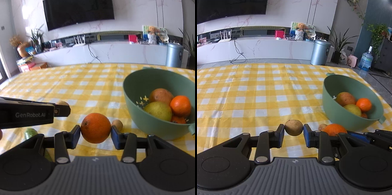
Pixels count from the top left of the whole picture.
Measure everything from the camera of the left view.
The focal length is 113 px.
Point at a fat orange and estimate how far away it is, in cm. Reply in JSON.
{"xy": [95, 128], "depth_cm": 12.7}
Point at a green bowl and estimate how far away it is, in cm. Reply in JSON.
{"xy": [154, 124], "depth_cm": 15.1}
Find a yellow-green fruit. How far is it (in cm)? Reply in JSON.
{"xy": [158, 110], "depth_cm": 17.6}
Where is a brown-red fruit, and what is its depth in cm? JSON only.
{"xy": [161, 95], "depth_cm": 21.7}
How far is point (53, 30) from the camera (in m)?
1.75
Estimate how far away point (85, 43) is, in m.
1.71
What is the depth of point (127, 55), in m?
1.55
